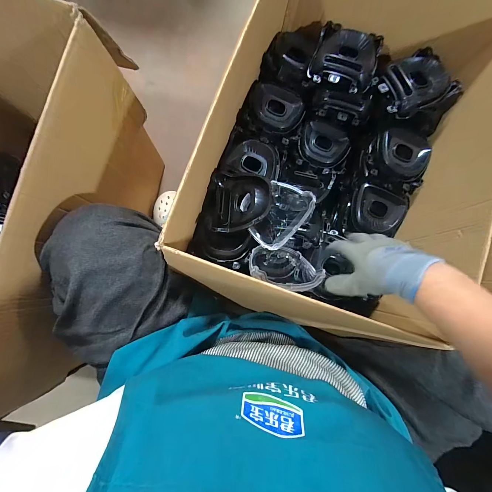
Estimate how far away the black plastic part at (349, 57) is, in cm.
56.7
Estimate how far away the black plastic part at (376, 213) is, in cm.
60.9
